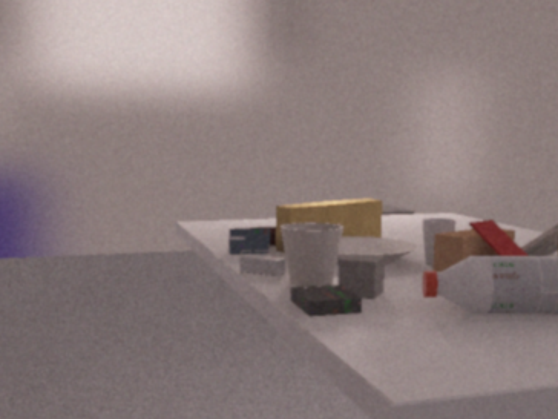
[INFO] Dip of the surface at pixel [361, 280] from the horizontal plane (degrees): 90 deg
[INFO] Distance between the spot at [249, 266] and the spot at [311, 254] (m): 0.137 m
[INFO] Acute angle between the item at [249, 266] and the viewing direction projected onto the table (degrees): 57 deg
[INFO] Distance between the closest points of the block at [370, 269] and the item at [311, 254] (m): 0.029 m
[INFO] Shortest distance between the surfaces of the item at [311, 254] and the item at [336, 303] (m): 0.070 m
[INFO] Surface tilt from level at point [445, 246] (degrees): 90 deg
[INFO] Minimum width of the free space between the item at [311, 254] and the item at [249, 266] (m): 0.028 m
